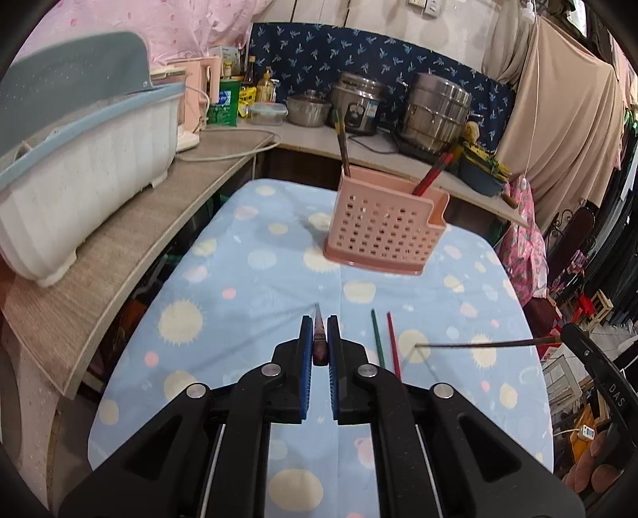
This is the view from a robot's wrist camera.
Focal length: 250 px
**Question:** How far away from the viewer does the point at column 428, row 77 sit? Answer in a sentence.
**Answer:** Looking through the camera, the point at column 428, row 77 is about 0.679 metres away.

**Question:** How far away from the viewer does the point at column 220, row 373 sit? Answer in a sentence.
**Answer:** Looking through the camera, the point at column 220, row 373 is about 0.239 metres away.

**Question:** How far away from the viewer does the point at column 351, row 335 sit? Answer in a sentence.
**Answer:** Looking through the camera, the point at column 351, row 335 is about 0.310 metres away.

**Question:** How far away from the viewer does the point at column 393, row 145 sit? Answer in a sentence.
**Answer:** Looking through the camera, the point at column 393, row 145 is about 0.953 metres away.

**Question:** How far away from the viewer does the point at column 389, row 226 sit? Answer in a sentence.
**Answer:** Looking through the camera, the point at column 389, row 226 is about 0.353 metres away.

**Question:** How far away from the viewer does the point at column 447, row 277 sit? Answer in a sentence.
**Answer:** Looking through the camera, the point at column 447, row 277 is about 0.430 metres away.

